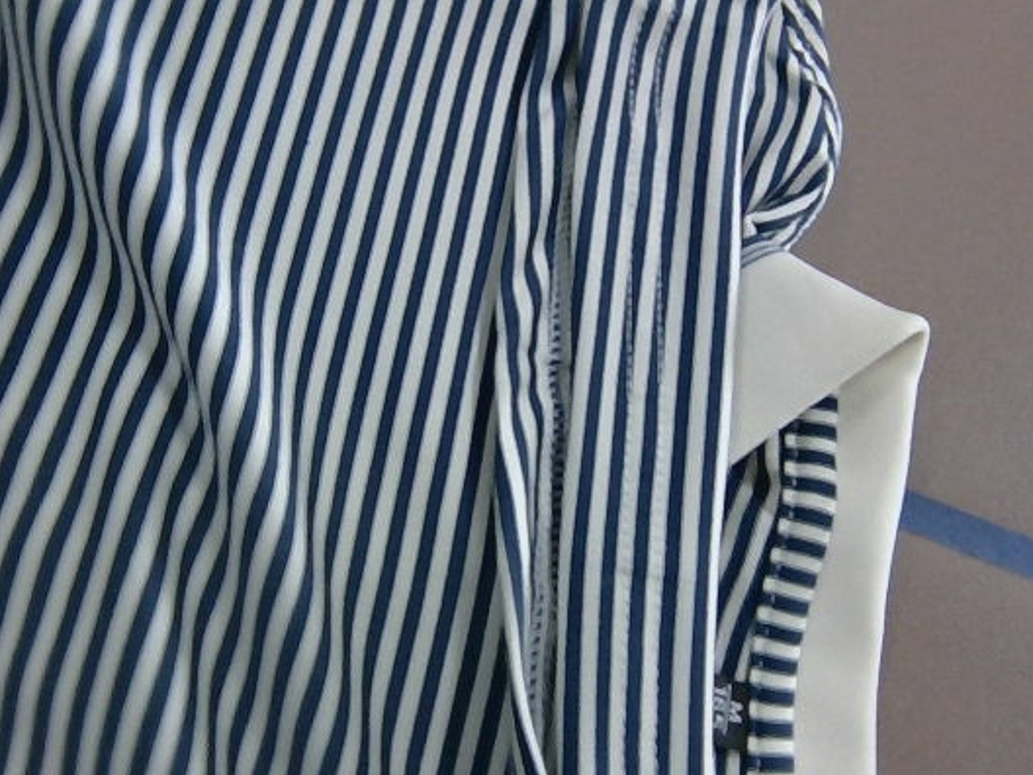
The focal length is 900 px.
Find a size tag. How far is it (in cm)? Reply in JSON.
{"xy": [732, 693], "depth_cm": 18.9}
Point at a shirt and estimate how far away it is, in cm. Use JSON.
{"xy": [362, 390], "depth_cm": 17.7}
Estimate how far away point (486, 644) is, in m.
0.173
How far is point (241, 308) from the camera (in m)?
0.170
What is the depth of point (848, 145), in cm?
23.5
